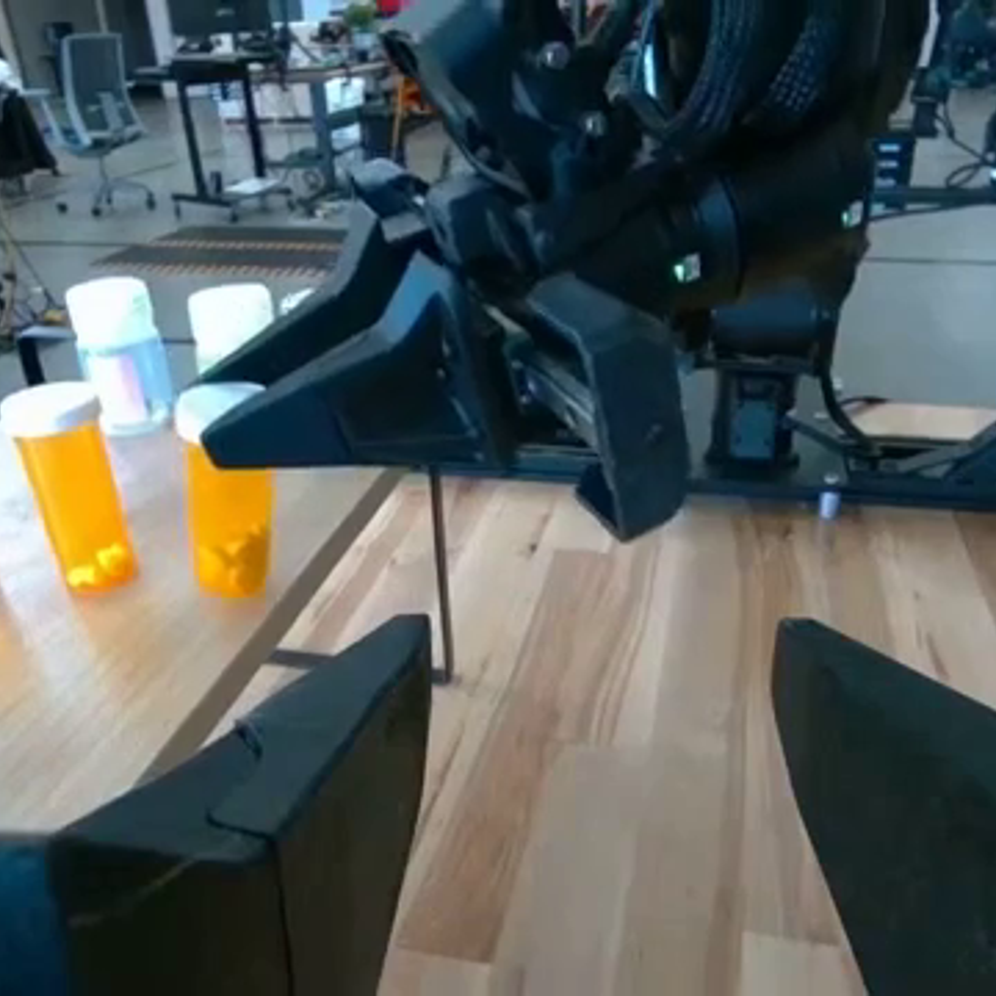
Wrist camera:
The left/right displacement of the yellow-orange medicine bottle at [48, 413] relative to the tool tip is 153 millimeters to the left.
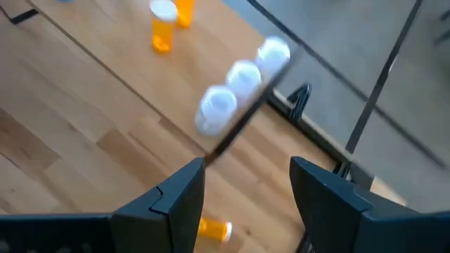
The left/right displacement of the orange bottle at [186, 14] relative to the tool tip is 65 millimeters to the left.
